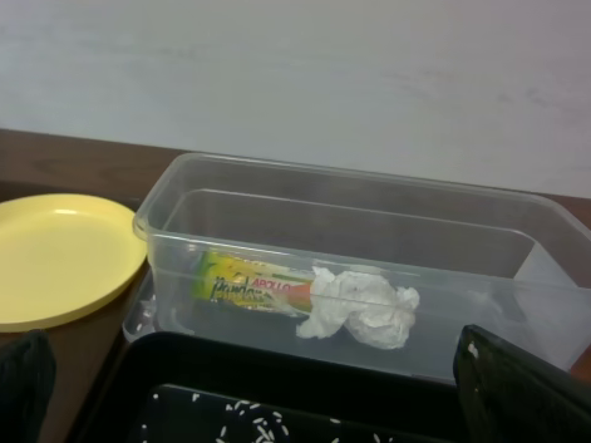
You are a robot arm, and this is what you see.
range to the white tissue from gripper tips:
182 mm
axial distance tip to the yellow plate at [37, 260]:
242 mm
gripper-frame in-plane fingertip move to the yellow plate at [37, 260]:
190 mm left; 118 mm down
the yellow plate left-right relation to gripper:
left
